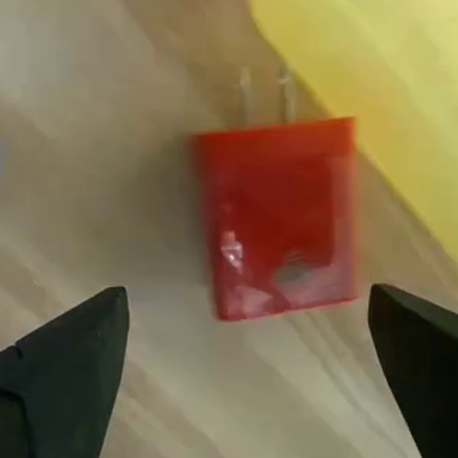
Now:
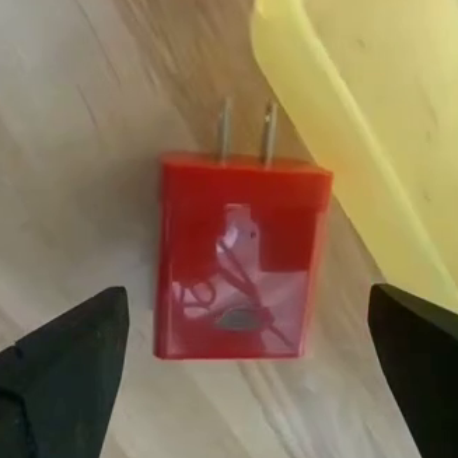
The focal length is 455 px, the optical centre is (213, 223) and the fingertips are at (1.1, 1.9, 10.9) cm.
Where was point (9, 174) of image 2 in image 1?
[59, 182]
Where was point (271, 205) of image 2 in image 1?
[301, 157]
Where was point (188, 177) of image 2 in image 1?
[221, 143]
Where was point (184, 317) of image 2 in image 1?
[239, 279]
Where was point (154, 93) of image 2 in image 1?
[173, 81]
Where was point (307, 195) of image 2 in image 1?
[333, 142]
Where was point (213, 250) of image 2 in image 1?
[255, 210]
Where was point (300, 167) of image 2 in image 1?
[320, 120]
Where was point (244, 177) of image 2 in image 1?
[271, 134]
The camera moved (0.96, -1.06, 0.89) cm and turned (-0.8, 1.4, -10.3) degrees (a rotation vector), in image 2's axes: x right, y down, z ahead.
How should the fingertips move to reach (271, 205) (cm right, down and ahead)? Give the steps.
Match in image 1: (301, 157)
Lens distortion: small
Corrected for the turn = (301, 157) rotated by (0.8, -1.4, 10.3) degrees = (301, 167)
Parallax in y = 167 − 205 = -38 px
Pixels from centre = 167 − 223 = -56 px
Depth = (focal length × move down − pixels from centre × move ahead) ÷ parallax = (455 × (-1.06) − (-56) × 0.89) ÷ (-38) = (-482.3 − (-49.84)) ÷ (-38) = -432.46 ÷ (-38) = 11.4 cm
Right of the camera = (x − centre x) × depth ÷ focal length = (271 − 213) × 11.4 ÷ 455 = 1.5 cm
Down from the camera = (y − centre y) × depth ÷ focal length = (205 − 223) × 11.4 ÷ 455 = -0.5 cm
From the fingertips = (right, down, depth) − fingertips = (1.5, -0.5, 11.4) − (1.1, 1.9, 10.9) = (0.4, -2.4, 0.5) cm
Between the fingers? no
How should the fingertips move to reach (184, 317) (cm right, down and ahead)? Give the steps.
Match in image 1: (239, 279)
Lens distortion: small
Corrected for the turn = (239, 279) rotated by (0.8, -1.4, 10.3) degrees = (218, 275)
Parallax in y = 275 − 317 = -42 px
Pixels from centre = 275 − 223 = 52 px
Depth = (focal length × move down − pixels from centre × move ahead) ÷ parallax = (455 × (-1.06) − 52 × 0.89) ÷ (-42) = (-482.3 − 46.28) ÷ (-42) = -528.58 ÷ (-42) = 12.6 cm
Right of the camera = (x − centre x) × depth ÷ focal length = (184 − 213) × 12.6 ÷ 455 = -0.8 cm
Down from the camera = (y − centre y) × depth ÷ focal length = (317 − 223) × 12.6 ÷ 455 = 2.6 cm
From the fingertips = (right, down, depth) − fingertips = (-0.8, 2.6, 12.6) − (1.1, 1.9, 10.9) = (-1.9, 0.7, 1.7) cm
Between the fingers? maybe
